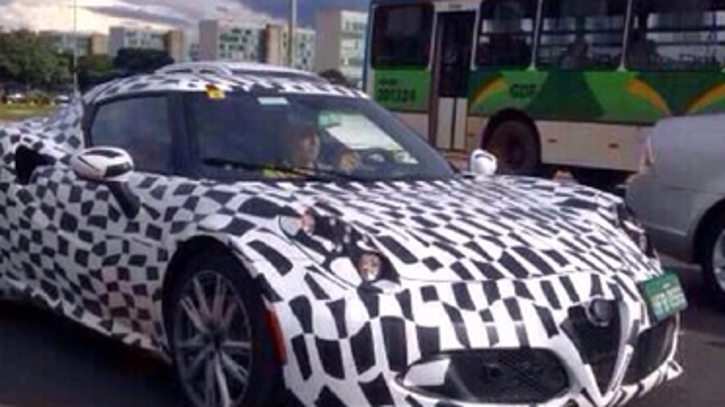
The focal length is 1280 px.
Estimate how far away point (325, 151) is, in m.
5.672
